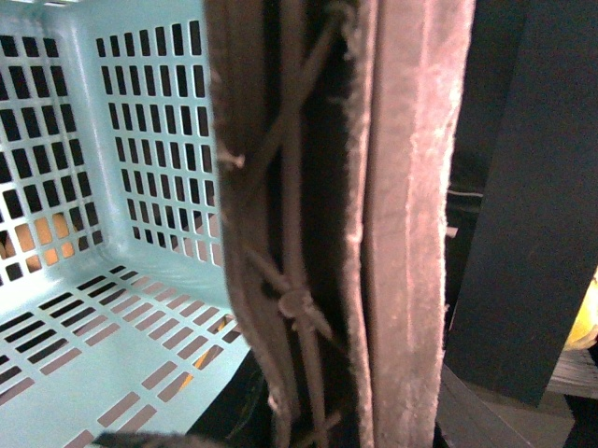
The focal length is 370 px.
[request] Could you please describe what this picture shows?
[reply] A close-up view from a gripper shows a worn brown and black finger in front of a pale, slotted plastic basket, with a dark panel and something yellow on the right.
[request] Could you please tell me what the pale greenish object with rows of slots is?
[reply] A plastic basket
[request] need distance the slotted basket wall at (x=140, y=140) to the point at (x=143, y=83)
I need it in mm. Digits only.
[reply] 48
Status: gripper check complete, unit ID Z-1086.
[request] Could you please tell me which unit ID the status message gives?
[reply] Z-1086
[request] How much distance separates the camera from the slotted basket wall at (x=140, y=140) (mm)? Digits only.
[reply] 317
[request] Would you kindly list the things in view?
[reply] Gripper finger, slotted basket, dark panel, yellow object
